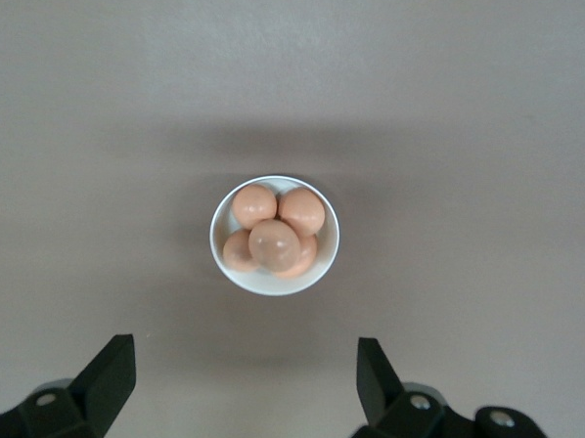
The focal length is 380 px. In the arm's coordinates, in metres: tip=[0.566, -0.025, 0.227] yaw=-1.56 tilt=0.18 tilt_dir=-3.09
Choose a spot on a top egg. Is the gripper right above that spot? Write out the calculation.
Top egg: pixel (253, 206)
Spot straight below the gripper: (258, 214)
Offset right in the image: about -0.003 m
Offset up in the image: about 0.007 m
Image right, in the arm's axes = (cos(yaw), sin(yaw)) = (cos(-1.56), sin(-1.56)) = (0.011, -1.000)
Image up, in the arm's axes = (-sin(yaw), cos(yaw)) = (1.000, 0.011)
Move = offset right * image right + offset up * image up = -0.003 * (0.011, -1.000) + 0.007 * (1.000, 0.011) = (0.007, 0.003) m
Goal = tip + move = (0.566, -0.025) + (0.007, 0.003) = (0.573, -0.022) m
Distance to move = sqrt(0.007^2 + 0.003^2) = 0.008 m
Lined up (within 0.02 m)? 0.008 < 0.02, so yes
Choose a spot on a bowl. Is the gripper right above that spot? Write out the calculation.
Bowl: pixel (259, 282)
Spot straight below the gripper: (258, 214)
Offset right in the image: about 0.000 m
Offset up in the image: about -0.075 m
Image right, in the arm's axes = (cos(yaw), sin(yaw)) = (cos(-1.56), sin(-1.56)) = (0.011, -1.000)
Image up, in the arm's axes = (-sin(yaw), cos(yaw)) = (1.000, 0.011)
Move = offset right * image right + offset up * image up = 0.000 * (0.011, -1.000) + (-0.075) * (1.000, 0.011) = (-0.075, -0.001) m
Goal = tip + move = (0.566, -0.025) + (-0.075, -0.001) = (0.491, -0.026) m
Distance to move = sqrt((-0.075)^2 + (-0.001)^2) = 0.075 m
Lined up (within 0.02 m)? 0.075 >= 0.02, so no
